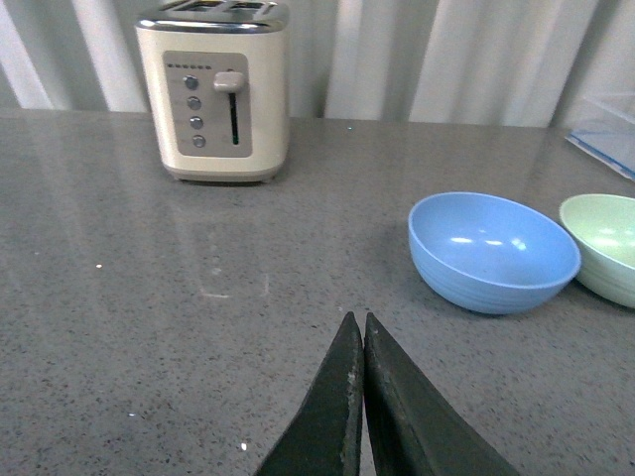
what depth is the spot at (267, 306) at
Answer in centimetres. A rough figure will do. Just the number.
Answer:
32
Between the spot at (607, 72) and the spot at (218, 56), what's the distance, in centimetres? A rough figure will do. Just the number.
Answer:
66
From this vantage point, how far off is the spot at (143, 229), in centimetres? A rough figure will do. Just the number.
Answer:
40
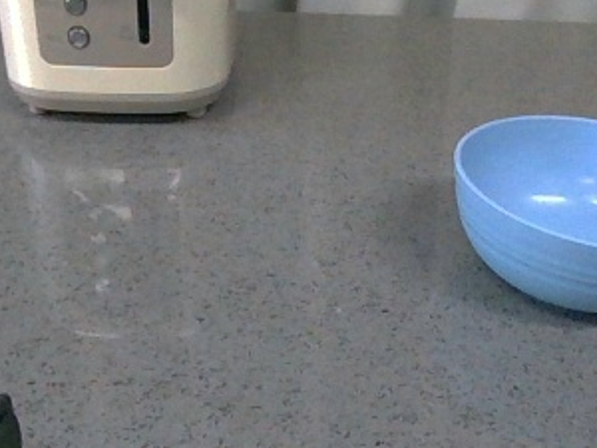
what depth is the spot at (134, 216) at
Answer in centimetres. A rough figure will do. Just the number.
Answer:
43
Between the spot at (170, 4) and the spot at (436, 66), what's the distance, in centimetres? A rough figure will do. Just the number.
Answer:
27
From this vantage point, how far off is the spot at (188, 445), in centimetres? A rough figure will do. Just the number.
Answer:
29
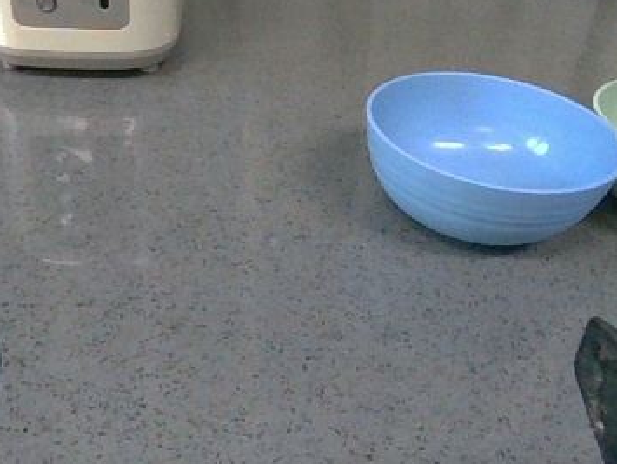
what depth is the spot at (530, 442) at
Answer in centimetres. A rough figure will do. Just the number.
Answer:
28
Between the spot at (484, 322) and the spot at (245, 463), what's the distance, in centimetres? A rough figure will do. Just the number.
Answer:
14
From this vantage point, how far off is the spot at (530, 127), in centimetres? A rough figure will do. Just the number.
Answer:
44
